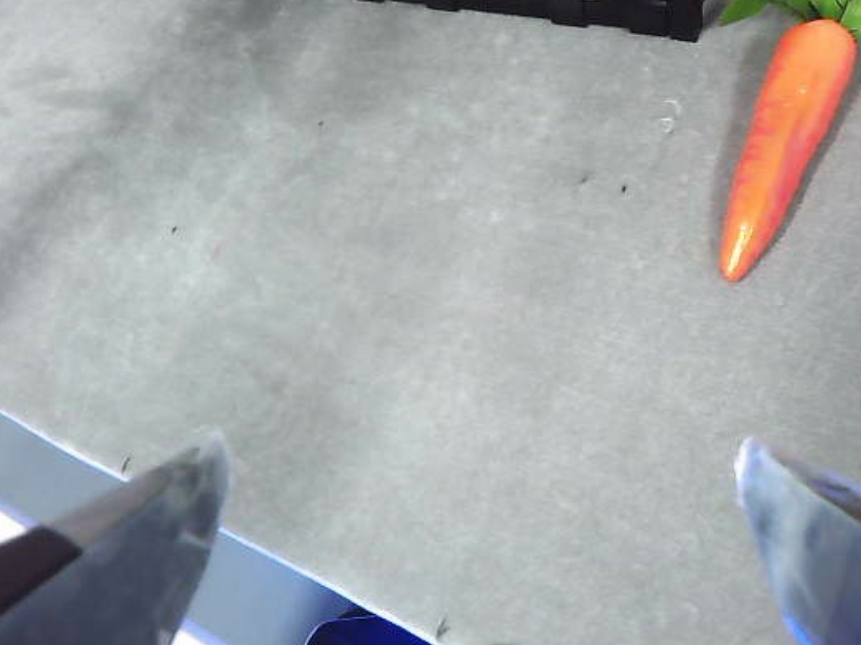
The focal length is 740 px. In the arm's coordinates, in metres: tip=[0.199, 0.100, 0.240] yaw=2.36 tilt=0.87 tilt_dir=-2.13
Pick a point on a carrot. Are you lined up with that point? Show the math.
Carrot: pixel (789, 137)
Spot straight below the gripper: (615, 604)
Gap right in the picture ≈ 0.103 m
Gap up in the picture ≈ 0.208 m
Picture right, in the arm's axes = (cos(yaw), sin(yaw)) = (cos(2.36), sin(2.36)) = (-0.710, 0.704)
Picture up, in the arm's axes = (-sin(yaw), cos(yaw)) = (-0.704, -0.710)
Move = gap right · picture right + gap up · picture up = 0.103 · (-0.710, 0.704) + 0.208 · (-0.704, -0.710) = (-0.220, -0.075) m
New position = tip + move = (0.199, 0.100) + (-0.220, -0.075) = (-0.021, 0.025) m
Distance to move = √((-0.220)² + (-0.075)²) = 0.232 m
Lined up (within 0.02 m)? 0.232 ≥ 0.02, so no
